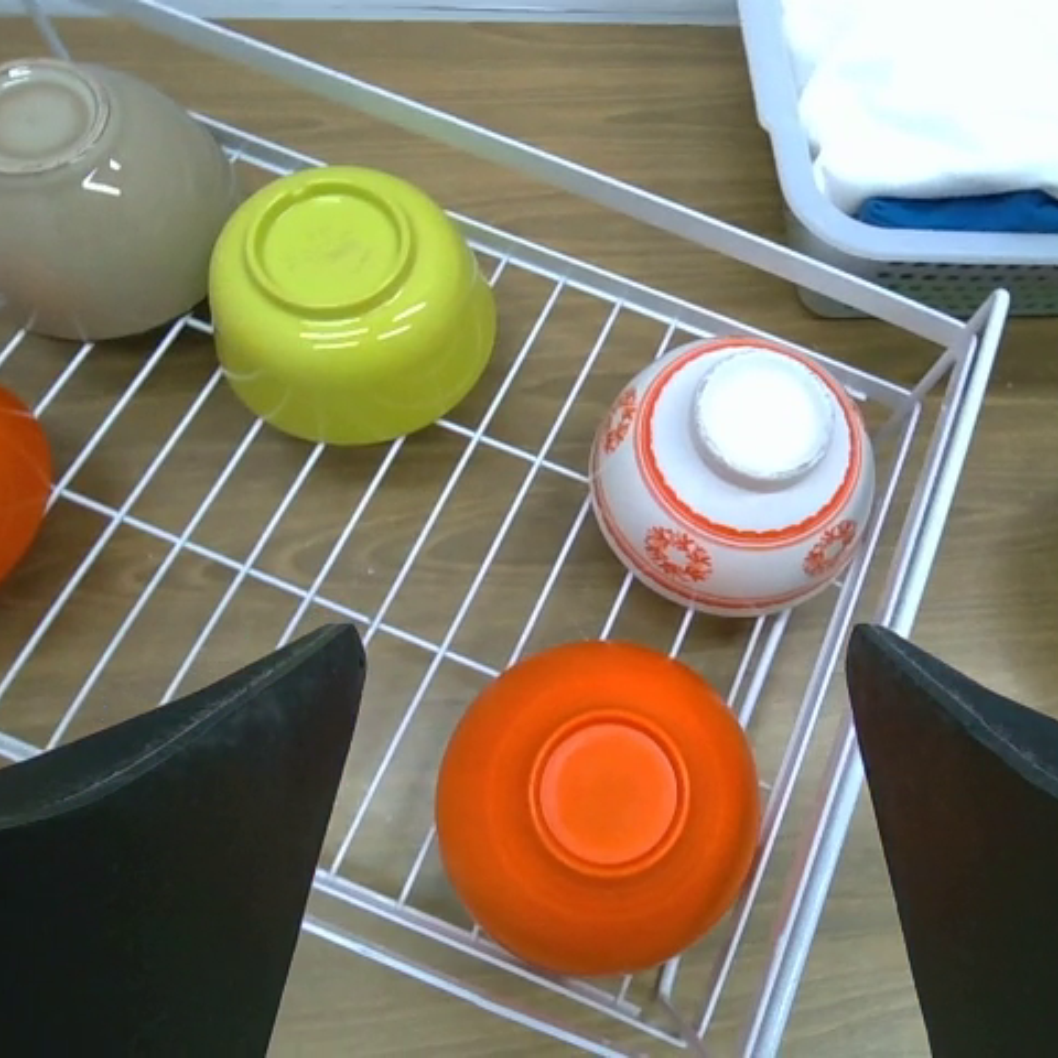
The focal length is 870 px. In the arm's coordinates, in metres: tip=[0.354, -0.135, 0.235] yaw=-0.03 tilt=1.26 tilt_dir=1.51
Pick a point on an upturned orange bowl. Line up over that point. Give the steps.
Upturned orange bowl: pixel (600, 803)
Spot straight below the gripper: (573, 747)
Error right in the image ≈ 0.008 m
Error up in the image ≈ -0.016 m
Image right, in the arm's axes = (cos(yaw), sin(yaw)) = (cos(-0.03), sin(-0.03)) = (1.000, -0.030)
Image up, in the arm's axes = (-sin(yaw), cos(yaw)) = (0.030, 1.000)
Move = error right × image right + error up × image up = 0.008 × (1.000, -0.030) + (-0.016) × (0.030, 1.000) = (0.008, -0.016) m
Goal = tip + move = (0.354, -0.135) + (0.008, -0.016) = (0.362, -0.151) m
Length of the move = √(0.008² + (-0.016)²) = 0.018 m
Lined up to begin with (within 0.02 m)? 0.018 < 0.02, so yes
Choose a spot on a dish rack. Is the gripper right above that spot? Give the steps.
Dish rack: pixel (981, 331)
Spot straight below the gripper: (573, 747)
Error right in the image ≈ 0.137 m
Error up in the image ≈ 0.139 m
Image right, in the arm's axes = (cos(yaw), sin(yaw)) = (cos(-0.03), sin(-0.03)) = (1.000, -0.030)
Image up, in the arm's axes = (-sin(yaw), cos(yaw)) = (0.030, 1.000)
Move = error right × image right + error up × image up = 0.137 × (1.000, -0.030) + 0.139 × (0.030, 1.000) = (0.141, 0.135) m
Goal = tip + move = (0.354, -0.135) + (0.141, 0.135) = (0.495, 0.000) m
Length of the move = √(0.141² + 0.135²) = 0.195 m
Lined up (within 0.02 m)? 0.195 ≥ 0.02, so no
